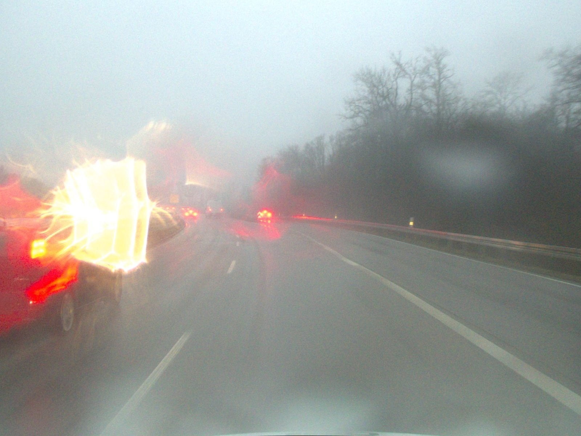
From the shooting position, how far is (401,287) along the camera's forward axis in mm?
12365

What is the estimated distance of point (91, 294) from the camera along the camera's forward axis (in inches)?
335

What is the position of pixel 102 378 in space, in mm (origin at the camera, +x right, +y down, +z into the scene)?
(-1793, 1461, 5646)

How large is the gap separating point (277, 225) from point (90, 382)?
6853 centimetres

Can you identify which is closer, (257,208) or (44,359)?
(44,359)

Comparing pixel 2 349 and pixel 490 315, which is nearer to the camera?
pixel 2 349

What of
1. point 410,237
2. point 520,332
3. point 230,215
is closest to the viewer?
point 520,332

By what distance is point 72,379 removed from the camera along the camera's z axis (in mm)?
5841

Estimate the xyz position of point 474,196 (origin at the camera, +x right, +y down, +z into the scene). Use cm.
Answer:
(1062, -117, 3373)

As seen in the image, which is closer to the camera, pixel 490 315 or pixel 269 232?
pixel 490 315

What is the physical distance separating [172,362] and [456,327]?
399 cm

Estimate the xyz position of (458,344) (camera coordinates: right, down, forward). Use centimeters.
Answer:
(201, 145, 698)

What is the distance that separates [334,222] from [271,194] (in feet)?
48.6

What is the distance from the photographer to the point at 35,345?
6.39 meters

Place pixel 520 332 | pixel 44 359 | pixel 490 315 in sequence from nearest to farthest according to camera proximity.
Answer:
pixel 44 359, pixel 520 332, pixel 490 315

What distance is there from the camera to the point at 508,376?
577 cm

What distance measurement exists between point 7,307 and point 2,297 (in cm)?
11

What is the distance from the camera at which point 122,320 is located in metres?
8.58

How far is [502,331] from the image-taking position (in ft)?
24.7

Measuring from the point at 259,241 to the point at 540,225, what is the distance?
166 feet

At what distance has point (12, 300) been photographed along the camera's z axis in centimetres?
569

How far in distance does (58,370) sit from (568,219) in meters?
23.4

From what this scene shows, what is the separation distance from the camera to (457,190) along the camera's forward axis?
34.4 m
